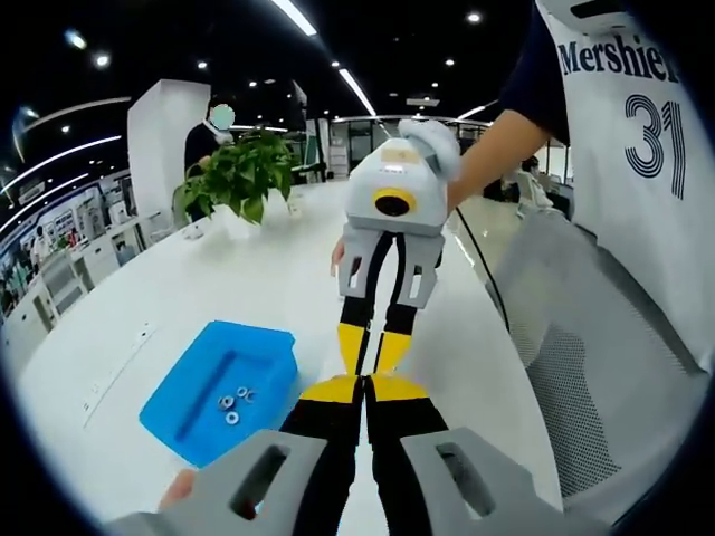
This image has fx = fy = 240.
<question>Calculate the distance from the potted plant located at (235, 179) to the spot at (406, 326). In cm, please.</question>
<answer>57.3</answer>
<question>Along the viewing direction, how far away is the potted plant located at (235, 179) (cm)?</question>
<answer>51.8</answer>
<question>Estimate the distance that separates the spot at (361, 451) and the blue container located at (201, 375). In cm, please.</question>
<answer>19.6</answer>
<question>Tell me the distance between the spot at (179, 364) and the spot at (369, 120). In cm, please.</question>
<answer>596.3</answer>
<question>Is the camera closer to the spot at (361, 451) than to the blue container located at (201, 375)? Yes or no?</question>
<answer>yes</answer>
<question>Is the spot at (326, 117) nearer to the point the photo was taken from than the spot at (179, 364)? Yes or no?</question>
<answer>no</answer>
